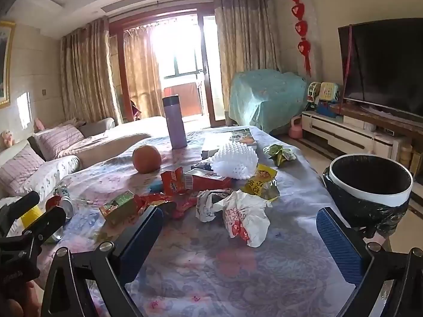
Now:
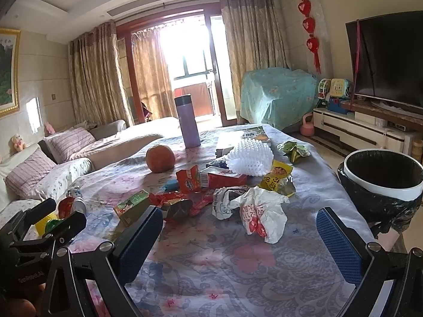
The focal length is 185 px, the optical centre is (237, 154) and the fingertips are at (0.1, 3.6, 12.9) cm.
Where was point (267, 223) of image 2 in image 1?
[249, 227]
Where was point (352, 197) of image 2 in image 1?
[336, 202]
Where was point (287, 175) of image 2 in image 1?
[271, 179]
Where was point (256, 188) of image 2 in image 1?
[238, 192]
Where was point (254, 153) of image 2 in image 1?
[238, 156]
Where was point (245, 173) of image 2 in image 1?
[229, 176]
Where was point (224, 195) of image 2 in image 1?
[207, 198]
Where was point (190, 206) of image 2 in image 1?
[174, 208]
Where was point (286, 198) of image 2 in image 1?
[268, 203]
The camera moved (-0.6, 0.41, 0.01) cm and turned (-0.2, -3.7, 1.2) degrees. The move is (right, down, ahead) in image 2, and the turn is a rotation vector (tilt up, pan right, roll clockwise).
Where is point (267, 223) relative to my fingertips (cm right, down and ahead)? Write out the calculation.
In image 1: (249, 227)
Lens distortion: small
Corrected for the turn = (249, 227) rotated by (0.2, 3.7, -1.2) degrees = (263, 226)
Disparity in x = 263 - 267 = -4 px, too small to triangulate
Depth by eye ≈ 21.5 cm
Right of the camera ≈ 3.6 cm
Down from the camera ≈ 8.5 cm
Offset = (right, down, depth) - fingertips = (3.6, 8.5, 21.5) - (0.1, 3.6, 12.9) = (3.5, 4.9, 8.6) cm
Between the fingers? no
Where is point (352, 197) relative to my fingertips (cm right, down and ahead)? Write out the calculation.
In image 1: (336, 202)
Lens distortion: too large to triangulate
Depth by eye ≈ 27.0 cm
Right of the camera ≈ 19.8 cm
Down from the camera ≈ 7.4 cm
Offset = (right, down, depth) - fingertips = (19.8, 7.4, 27.0) - (0.1, 3.6, 12.9) = (19.7, 3.8, 14.1) cm
Between the fingers? no
